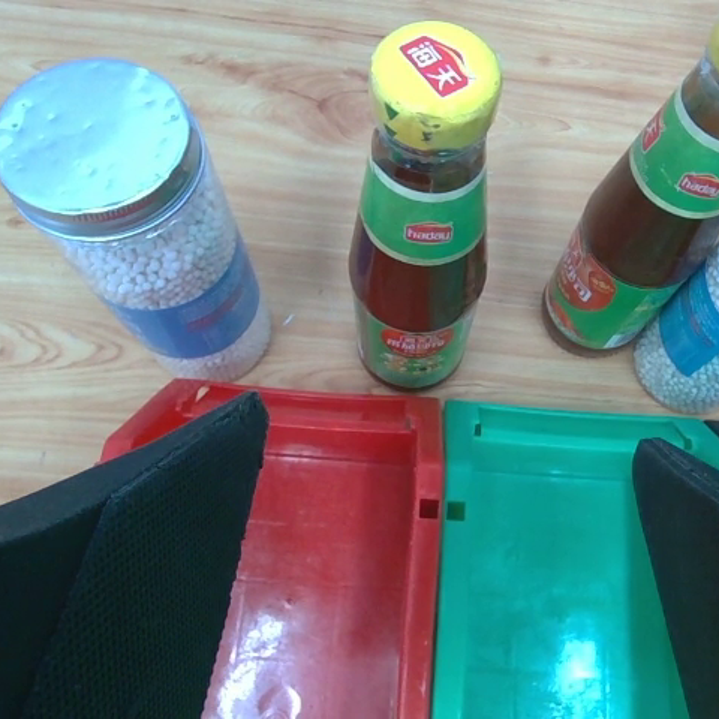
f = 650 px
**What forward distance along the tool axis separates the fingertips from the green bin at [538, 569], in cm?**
3.9 centimetres.

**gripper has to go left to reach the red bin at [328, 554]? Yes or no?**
Yes.

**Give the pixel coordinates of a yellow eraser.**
No yellow eraser visible.

